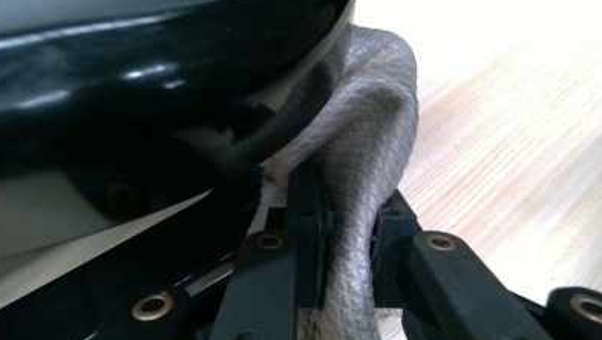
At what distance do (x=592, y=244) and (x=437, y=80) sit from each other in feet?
0.36

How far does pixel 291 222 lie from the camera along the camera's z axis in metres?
0.08

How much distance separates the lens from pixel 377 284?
0.08 m

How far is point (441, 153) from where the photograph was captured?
0.545 feet

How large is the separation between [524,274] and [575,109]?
0.361 feet

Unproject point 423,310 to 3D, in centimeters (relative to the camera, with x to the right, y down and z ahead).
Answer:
(2.6, 2.9, 6.8)

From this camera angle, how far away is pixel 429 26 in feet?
0.71

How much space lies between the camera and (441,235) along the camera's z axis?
0.244ft

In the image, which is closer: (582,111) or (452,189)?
(452,189)

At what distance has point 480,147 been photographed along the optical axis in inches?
6.63

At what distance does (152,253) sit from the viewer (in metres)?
0.12

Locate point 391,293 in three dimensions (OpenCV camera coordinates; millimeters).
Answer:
(22, 31, 81)

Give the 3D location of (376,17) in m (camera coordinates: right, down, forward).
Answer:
(0.050, -0.102, 0.222)

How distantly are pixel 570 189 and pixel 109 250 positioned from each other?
207 millimetres

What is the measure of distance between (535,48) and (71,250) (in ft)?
0.91

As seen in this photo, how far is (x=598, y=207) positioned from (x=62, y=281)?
0.22m

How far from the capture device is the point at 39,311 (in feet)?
0.33

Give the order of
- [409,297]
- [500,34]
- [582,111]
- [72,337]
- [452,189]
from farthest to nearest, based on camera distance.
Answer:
[500,34], [582,111], [452,189], [72,337], [409,297]

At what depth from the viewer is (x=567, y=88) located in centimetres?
19.2

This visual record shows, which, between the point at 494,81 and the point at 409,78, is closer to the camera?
the point at 409,78

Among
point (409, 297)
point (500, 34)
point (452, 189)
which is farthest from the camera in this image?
point (500, 34)

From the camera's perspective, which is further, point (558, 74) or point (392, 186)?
point (558, 74)
